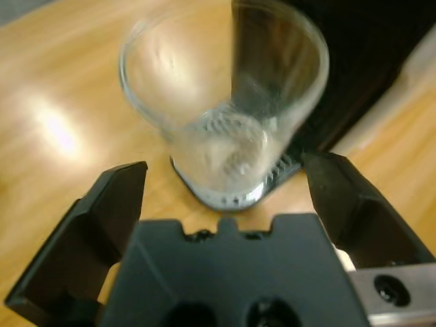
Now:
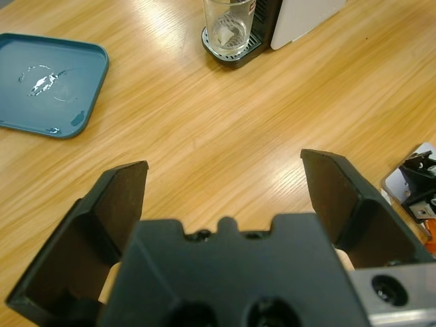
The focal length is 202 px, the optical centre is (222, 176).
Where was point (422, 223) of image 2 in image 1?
out of view
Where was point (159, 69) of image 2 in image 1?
hidden
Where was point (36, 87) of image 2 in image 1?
out of view
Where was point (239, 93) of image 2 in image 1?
hidden
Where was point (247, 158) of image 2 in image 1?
out of view
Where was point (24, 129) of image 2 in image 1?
out of view
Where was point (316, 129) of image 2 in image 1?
out of view
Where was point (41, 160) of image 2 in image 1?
out of view
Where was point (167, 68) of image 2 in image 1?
hidden
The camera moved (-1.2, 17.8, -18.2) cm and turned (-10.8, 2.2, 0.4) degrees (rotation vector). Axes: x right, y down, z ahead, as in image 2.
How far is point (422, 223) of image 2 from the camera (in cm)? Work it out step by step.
Same point in image 1: out of view, so can't triangulate
Estimated depth ≈ 28.2 cm
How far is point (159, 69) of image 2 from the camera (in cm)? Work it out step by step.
Same point in image 1: hidden, so can't triangulate
Estimated depth ≈ 34.0 cm
